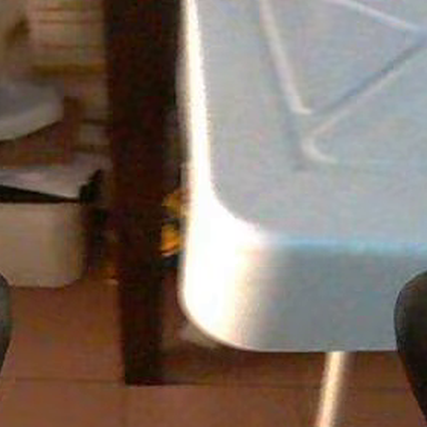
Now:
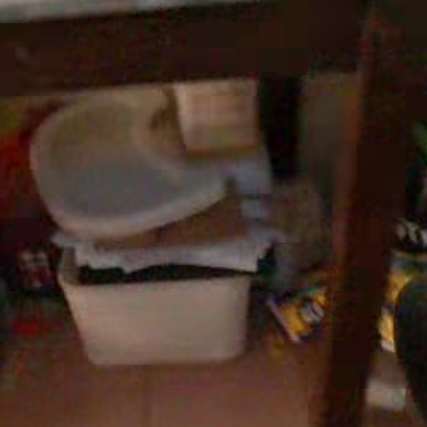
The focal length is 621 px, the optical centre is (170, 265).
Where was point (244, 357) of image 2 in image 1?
[74, 285]
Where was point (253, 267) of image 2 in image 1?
[75, 194]
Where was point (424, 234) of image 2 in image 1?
hidden
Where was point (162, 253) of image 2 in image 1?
out of view
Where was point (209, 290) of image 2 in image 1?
[34, 215]
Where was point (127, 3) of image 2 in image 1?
out of view
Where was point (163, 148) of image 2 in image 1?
[13, 63]
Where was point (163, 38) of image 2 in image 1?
out of view
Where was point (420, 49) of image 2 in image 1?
out of view
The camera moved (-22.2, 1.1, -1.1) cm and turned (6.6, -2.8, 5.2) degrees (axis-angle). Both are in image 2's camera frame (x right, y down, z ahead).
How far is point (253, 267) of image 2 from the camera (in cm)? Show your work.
Match in image 1: (75, 194)
Lens distortion: small
Corrected for the turn = (75, 194) rotated by (-6.6, 2.8, -5.2) degrees = (104, 273)
Parallax in x = 104 − 253 = -149 px
Pixels from centre = 104 − 170 = -66 px
Depth = (focal length × move right − pixels from centre × move ahead) / parallax = (621 × (-22.2) − (-66) × (-1.1)) / (-149) = (-13786.2 − 72.6) / (-149) = -13858.8 / (-149) = 93.0 cm
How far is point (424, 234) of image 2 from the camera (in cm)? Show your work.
Match in image 1: hidden, so can't triangulate
Depth by eye ≈ 99.1 cm
